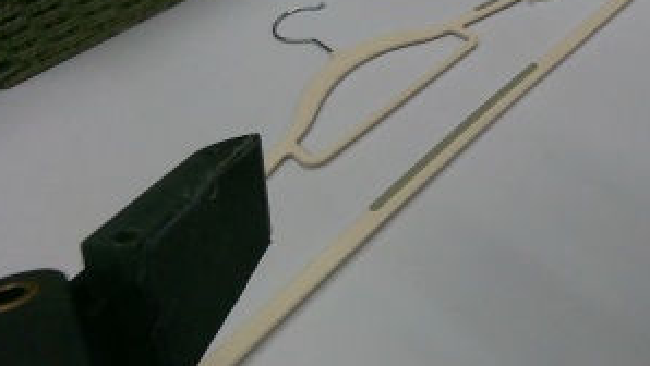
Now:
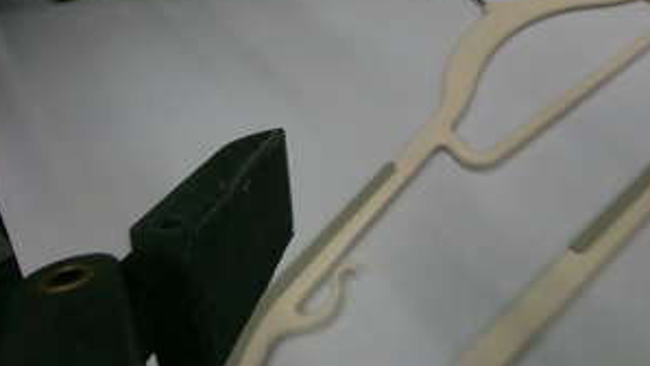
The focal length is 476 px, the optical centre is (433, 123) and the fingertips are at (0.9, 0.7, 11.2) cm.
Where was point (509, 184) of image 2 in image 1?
[337, 172]
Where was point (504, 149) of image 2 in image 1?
[335, 149]
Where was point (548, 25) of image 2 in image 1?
[378, 60]
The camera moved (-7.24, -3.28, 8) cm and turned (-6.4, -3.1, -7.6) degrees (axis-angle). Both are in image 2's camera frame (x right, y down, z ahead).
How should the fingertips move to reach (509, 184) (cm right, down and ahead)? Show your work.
In image 1: (337, 172)
Lens distortion: small
With the camera's turn undone = (337, 172) rotated by (6.4, 3.1, 7.6) degrees = (362, 107)
Shift in x = 362 − 509 = -147 px
Pixels from centre = 362 − 433 = -71 px
Depth = (focal length × move right − pixels from centre × move ahead) ÷ shift = (476 × (-7.24) − (-71) × 8) ÷ (-147) = (-3446.24 − (-568)) ÷ (-147) = -2878.24 ÷ (-147) = 19.6 cm
Right of the camera = (x − centre x) × depth ÷ focal length = (509 − 433) × 19.6 ÷ 476 = 3.1 cm
Down from the camera = (y − centre y) × depth ÷ focal length = (184 − 123) × 19.6 ÷ 476 = 2.5 cm
From the fingertips = (right, down, depth) − fingertips = (3.1, 2.5, 19.6) − (0.9, 0.7, 11.2) = (2.2, 1.8, 8.4) cm
Between the fingers? no
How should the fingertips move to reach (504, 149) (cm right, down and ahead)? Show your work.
In image 1: (335, 149)
Lens distortion: small
With the camera's turn undone = (335, 149) rotated by (6.4, 3.1, 7.6) degrees = (362, 85)
Shift in x = 362 − 504 = -142 px
Pixels from centre = 362 − 433 = -71 px
Depth = (focal length × move right − pixels from centre × move ahead) ÷ shift = (476 × (-7.24) − (-71) × 8) ÷ (-142) = (-3446.24 − (-568)) ÷ (-142) = -2878.24 ÷ (-142) = 20.3 cm
Right of the camera = (x − centre x) × depth ÷ focal length = (504 − 433) × 20.3 ÷ 476 = 3.0 cm
Down from the camera = (y − centre y) × depth ÷ focal length = (149 − 123) × 20.3 ÷ 476 = 1.1 cm
From the fingertips = (right, down, depth) − fingertips = (3.0, 1.1, 20.3) − (0.9, 0.7, 11.2) = (2.1, 0.4, 9.1) cm
Between the fingers? no
